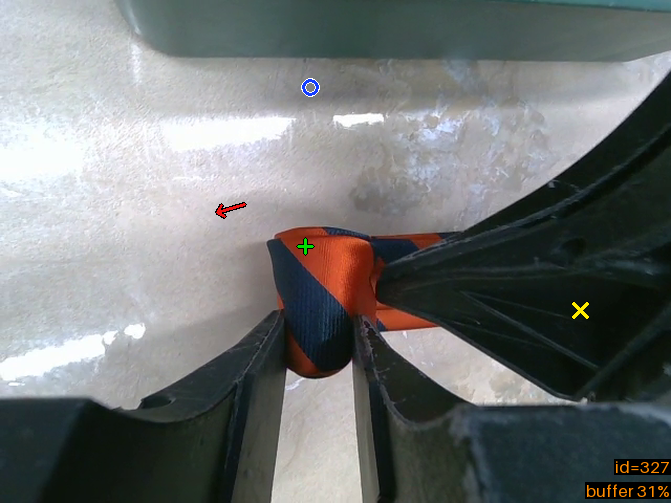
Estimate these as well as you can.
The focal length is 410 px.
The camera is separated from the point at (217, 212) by 17 cm.
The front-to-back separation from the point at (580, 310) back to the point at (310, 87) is 6 cm.
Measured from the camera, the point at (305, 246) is 13 cm away.
